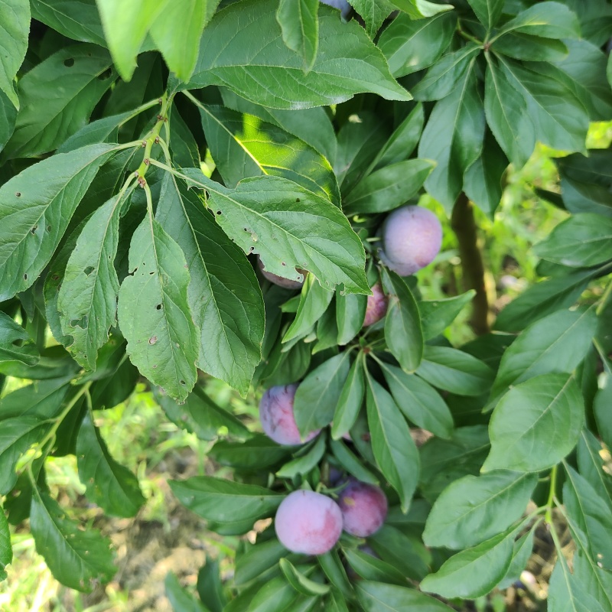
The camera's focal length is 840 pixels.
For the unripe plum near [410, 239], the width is 1.5 in.
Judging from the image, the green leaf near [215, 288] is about 4.3 in long.
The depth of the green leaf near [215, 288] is 15.8 in.
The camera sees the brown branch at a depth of 29.5 in.
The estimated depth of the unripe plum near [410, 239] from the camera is 18.2 in.
